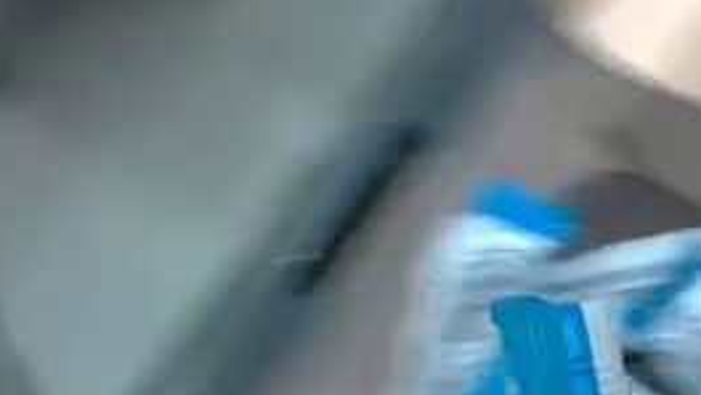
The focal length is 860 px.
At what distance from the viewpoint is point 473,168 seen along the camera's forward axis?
0.288m

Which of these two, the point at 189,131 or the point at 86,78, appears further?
the point at 86,78

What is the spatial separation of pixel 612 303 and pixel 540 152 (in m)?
0.067

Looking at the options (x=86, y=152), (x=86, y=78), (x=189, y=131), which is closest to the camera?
(x=189, y=131)

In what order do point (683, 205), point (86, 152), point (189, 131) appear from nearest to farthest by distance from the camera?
point (683, 205), point (189, 131), point (86, 152)

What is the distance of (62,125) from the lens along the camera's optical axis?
2.629 m

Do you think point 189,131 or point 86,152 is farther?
point 86,152

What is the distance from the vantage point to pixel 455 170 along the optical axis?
0.963 ft

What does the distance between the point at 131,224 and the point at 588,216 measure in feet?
6.608

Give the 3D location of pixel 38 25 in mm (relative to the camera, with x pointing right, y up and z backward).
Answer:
(-973, 534, -3026)

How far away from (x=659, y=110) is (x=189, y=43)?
2191mm

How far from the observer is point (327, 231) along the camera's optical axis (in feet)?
0.997

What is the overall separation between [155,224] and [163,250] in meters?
0.093

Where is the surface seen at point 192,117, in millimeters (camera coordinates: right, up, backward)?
(-369, 184, -2209)

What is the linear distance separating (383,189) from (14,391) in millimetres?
2084

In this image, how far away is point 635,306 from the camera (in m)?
0.221

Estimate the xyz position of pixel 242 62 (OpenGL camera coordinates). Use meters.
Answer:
(-0.244, 0.315, -2.180)

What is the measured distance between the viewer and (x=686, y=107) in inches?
10.55

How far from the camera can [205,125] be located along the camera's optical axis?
2.157m

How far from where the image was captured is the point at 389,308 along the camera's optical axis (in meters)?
0.274

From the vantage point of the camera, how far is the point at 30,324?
2.257 metres
